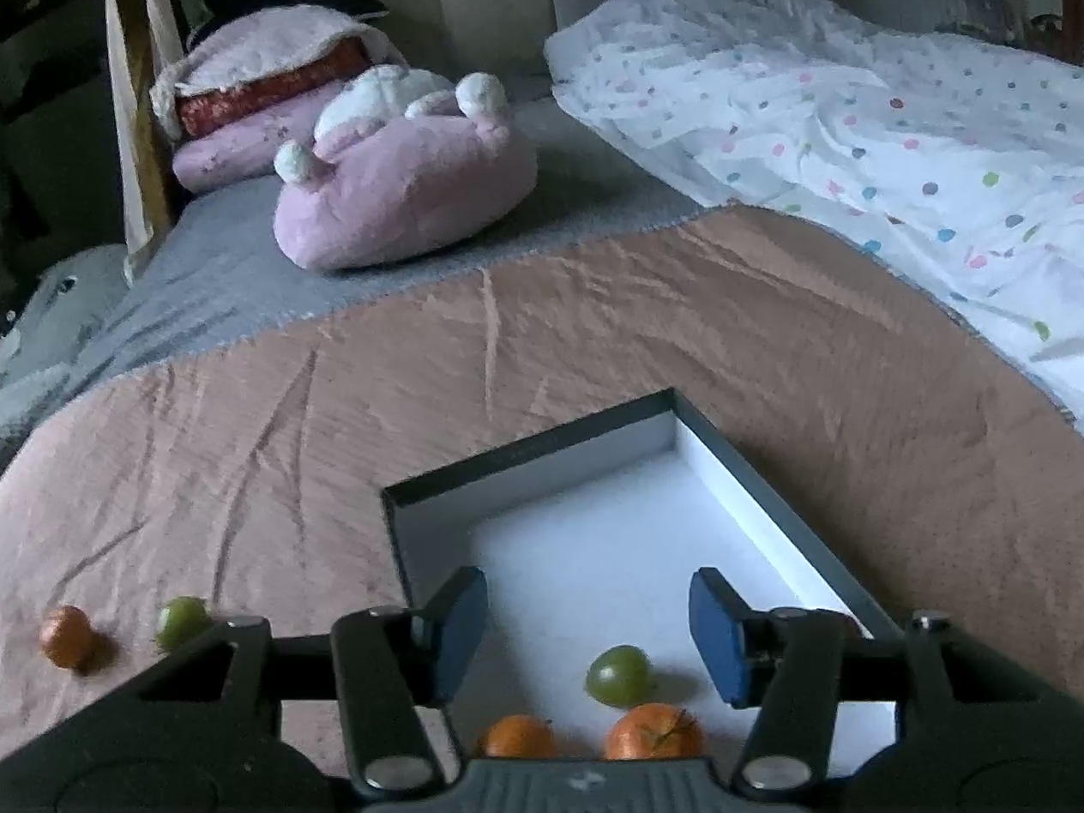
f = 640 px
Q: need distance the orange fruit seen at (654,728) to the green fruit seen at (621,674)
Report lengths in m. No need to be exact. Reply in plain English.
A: The segment joining the orange fruit seen at (654,728) and the green fruit seen at (621,674) has a length of 0.03 m.
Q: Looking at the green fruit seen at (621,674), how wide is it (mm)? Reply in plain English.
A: The estimated width of the green fruit seen at (621,674) is 27 mm.
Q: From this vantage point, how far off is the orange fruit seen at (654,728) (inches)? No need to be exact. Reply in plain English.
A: From the viewpoint of this photo, the orange fruit seen at (654,728) is 9 in away.
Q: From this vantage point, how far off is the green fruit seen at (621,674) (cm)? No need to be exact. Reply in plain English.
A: The green fruit seen at (621,674) has a depth from the camera of 25 cm.
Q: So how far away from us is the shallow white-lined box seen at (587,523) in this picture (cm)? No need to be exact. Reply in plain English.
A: Looking through the camera, the shallow white-lined box seen at (587,523) is about 35 cm away.
